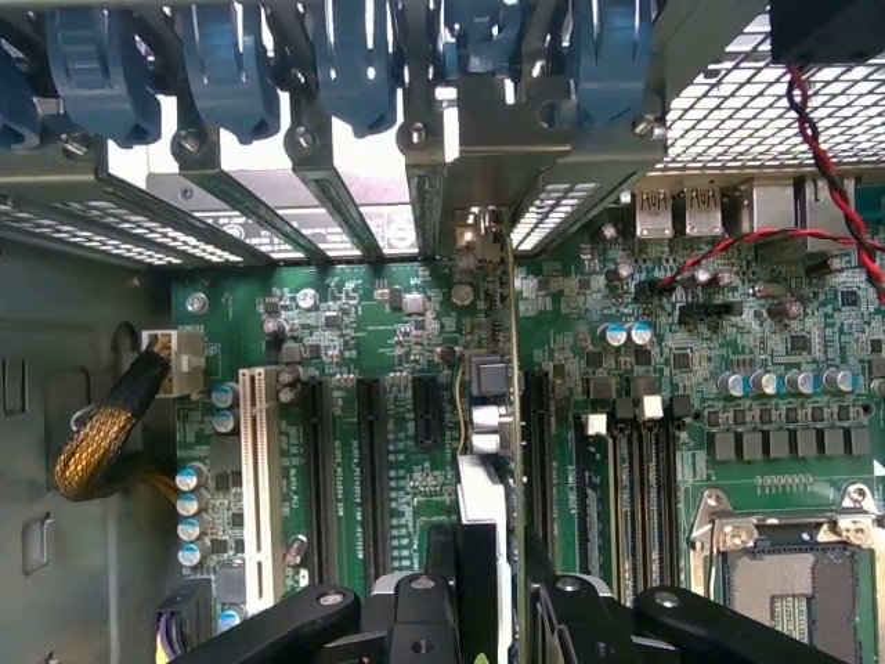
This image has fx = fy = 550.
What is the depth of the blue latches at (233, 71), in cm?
8.4
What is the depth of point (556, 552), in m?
0.205
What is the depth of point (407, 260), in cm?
20.7
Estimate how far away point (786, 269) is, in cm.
20.8
